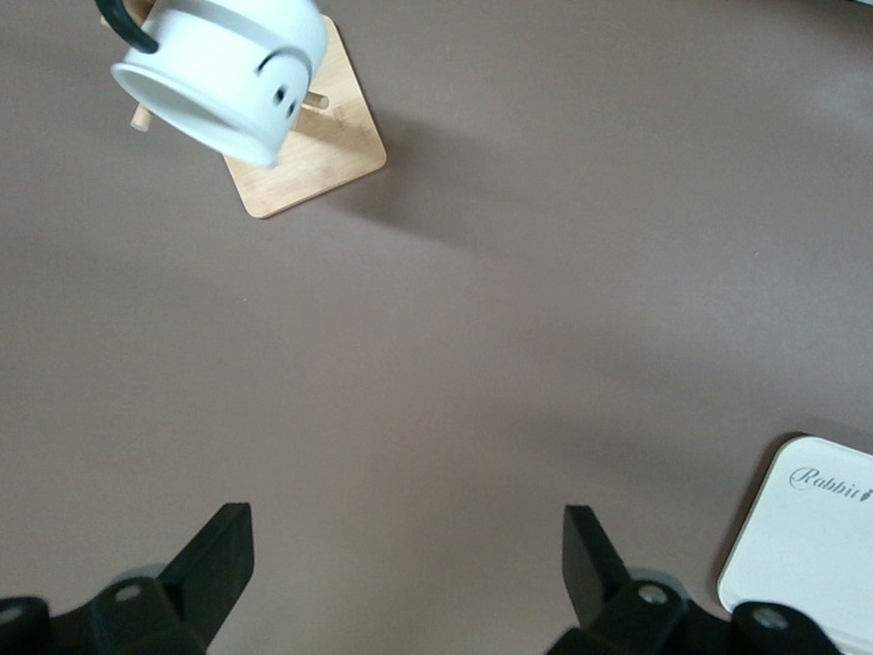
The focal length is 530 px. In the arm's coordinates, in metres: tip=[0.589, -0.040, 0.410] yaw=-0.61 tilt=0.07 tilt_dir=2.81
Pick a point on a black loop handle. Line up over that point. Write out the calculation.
Black loop handle: pixel (126, 21)
Going straight down, the gripper lands at: (456, 350)
Offset right in the picture ≈ -0.130 m
Offset up in the picture ≈ 0.193 m
Picture right, in the arm's axes = (cos(yaw), sin(yaw)) = (cos(-0.61), sin(-0.61)) = (0.820, -0.573)
Picture up, in the arm's axes = (-sin(yaw), cos(yaw)) = (0.573, 0.820)
Move = offset right × picture right + offset up × picture up = -0.130 × (0.820, -0.573) + 0.193 × (0.573, 0.820) = (0.004, 0.233) m
Goal = tip + move = (0.589, -0.040) + (0.004, 0.233) = (0.593, 0.193) m
Length of the move = √(0.004² + 0.233²) = 0.233 m
Lined up before the move (within 0.02 m)? 0.233 ≥ 0.02, so no
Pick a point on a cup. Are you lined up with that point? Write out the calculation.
Cup: pixel (225, 68)
Going straight down, the gripper lands at: (456, 350)
Offset right in the picture ≈ -0.099 m
Offset up in the picture ≈ 0.181 m
Picture right, in the arm's axes = (cos(yaw), sin(yaw)) = (cos(-0.61), sin(-0.61)) = (0.820, -0.573)
Picture up, in the arm's axes = (-sin(yaw), cos(yaw)) = (0.573, 0.820)
Move = offset right × picture right + offset up × picture up = -0.099 × (0.820, -0.573) + 0.181 × (0.573, 0.820) = (0.023, 0.205) m
Goal = tip + move = (0.589, -0.040) + (0.023, 0.205) = (0.612, 0.165) m
Length of the move = √(0.023² + 0.205²) = 0.206 m
Lined up (within 0.02 m)? 0.206 ≥ 0.02, so no
